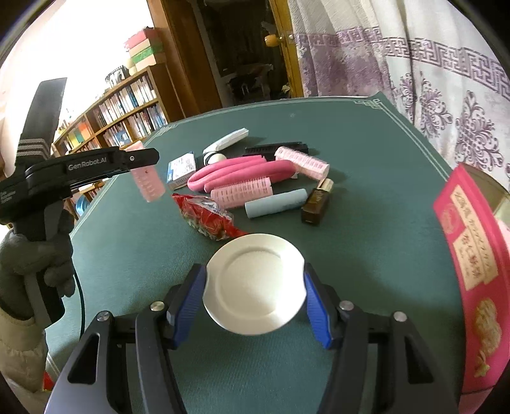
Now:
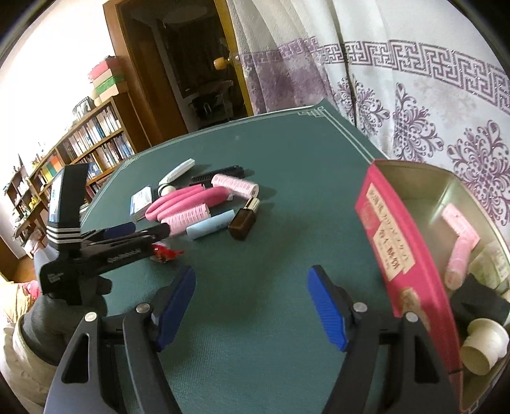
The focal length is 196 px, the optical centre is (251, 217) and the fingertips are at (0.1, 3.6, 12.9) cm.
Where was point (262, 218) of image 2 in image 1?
[335, 203]
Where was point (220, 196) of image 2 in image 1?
[285, 171]
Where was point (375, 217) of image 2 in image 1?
[458, 221]
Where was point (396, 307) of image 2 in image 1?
[470, 317]
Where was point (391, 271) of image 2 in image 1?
[470, 279]
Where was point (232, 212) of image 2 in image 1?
[303, 192]
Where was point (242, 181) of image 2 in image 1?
[313, 158]
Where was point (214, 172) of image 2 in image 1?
[274, 145]
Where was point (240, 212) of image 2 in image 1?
[314, 192]
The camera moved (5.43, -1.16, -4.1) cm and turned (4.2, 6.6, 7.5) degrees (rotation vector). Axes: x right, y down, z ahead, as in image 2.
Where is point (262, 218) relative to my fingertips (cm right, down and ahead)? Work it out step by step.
Same point in image 1: (335, 203)
Lens distortion: too large to triangulate
Depth ~ 25.9 cm
Right of the camera = (x - centre x) * depth / focal length = (262 - 251) * 25.9 / 196 = 1.5 cm
Down from the camera = (y - centre y) * depth / focal length = (218 - 217) * 25.9 / 196 = 0.1 cm
Offset = (right, down, depth) - fingertips = (1.5, 0.1, 25.9) - (0.1, 3.6, 12.9) = (1.4, -3.5, 13.0) cm
If I closed now, would that point be between the fingertips? no
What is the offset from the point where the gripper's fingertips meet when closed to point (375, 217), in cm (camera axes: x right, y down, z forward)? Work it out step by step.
Same point in image 1: (458, 221)
Lens distortion: too large to triangulate
Depth ~ 15.9 cm
Right of the camera ~ 11.7 cm
Down from the camera ~ 0.0 cm
Offset = (right, down, depth) - fingertips = (11.7, 0.0, 15.9) - (0.1, 3.6, 12.9) = (11.6, -3.6, 3.0) cm
If I closed now, would that point be between the fingertips? no
